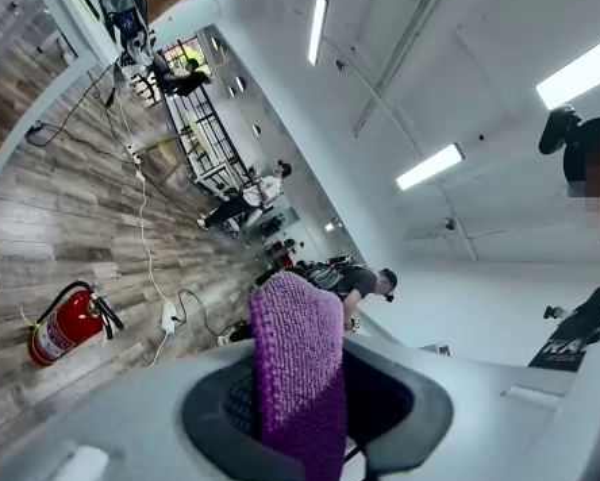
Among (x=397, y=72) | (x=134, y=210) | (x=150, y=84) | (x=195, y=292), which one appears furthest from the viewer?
(x=150, y=84)

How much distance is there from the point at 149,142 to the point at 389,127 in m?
3.516

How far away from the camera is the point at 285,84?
12.722 feet

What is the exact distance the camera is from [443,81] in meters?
1.662

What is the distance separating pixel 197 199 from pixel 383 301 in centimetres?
339.0

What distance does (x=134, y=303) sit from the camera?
100.4cm

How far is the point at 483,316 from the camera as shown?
1445mm

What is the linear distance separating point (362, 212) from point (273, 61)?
161.27 inches

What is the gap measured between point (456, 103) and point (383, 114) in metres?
1.320

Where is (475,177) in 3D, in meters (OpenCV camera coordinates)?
(2.050, -0.732, 1.896)

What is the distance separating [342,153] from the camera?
12.834 ft

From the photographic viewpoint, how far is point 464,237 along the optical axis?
7.379 feet

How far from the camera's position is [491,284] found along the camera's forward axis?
171.6cm

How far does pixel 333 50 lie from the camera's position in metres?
2.753

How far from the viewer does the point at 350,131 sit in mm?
3892

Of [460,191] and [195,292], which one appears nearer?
[195,292]

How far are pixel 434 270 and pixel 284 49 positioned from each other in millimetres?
5517

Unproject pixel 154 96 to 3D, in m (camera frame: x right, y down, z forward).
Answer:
(-2.621, -2.548, 2.772)

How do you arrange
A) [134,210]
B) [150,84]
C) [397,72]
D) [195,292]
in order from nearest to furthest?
[134,210]
[195,292]
[397,72]
[150,84]

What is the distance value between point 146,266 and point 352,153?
12.925 feet

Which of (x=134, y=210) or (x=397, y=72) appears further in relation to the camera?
(x=397, y=72)

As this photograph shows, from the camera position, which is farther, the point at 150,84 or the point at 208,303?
the point at 150,84

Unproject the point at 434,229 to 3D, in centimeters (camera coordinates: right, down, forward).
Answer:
(215.8, -17.7, 293.1)
